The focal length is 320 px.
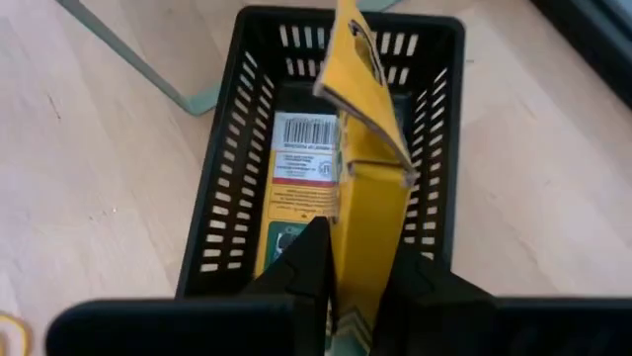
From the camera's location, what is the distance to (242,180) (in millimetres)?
172

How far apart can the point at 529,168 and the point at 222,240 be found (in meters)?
0.177

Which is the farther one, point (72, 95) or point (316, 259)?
point (72, 95)

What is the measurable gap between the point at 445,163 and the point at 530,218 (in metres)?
0.084

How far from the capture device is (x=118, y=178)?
21.1cm

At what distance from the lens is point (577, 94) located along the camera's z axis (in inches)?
7.54

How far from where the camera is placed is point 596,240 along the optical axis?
0.175 meters

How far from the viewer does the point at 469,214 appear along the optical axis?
184 mm

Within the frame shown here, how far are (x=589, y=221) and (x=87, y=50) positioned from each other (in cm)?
34.7

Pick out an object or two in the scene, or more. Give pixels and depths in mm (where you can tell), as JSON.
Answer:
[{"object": "yellow crayon box", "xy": [364, 188], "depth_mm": 53}, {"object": "black mesh basket", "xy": [222, 214]}]

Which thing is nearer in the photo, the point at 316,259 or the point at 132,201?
the point at 316,259

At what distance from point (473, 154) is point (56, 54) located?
301mm

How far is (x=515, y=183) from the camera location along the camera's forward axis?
18.5 cm

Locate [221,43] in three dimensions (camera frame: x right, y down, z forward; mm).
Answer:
(-65, -94, 224)

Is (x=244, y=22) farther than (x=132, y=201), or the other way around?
(x=132, y=201)

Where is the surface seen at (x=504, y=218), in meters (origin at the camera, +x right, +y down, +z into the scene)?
(0.108, 0.024, 0.182)

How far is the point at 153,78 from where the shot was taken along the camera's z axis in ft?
0.568

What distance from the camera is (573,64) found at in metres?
0.195
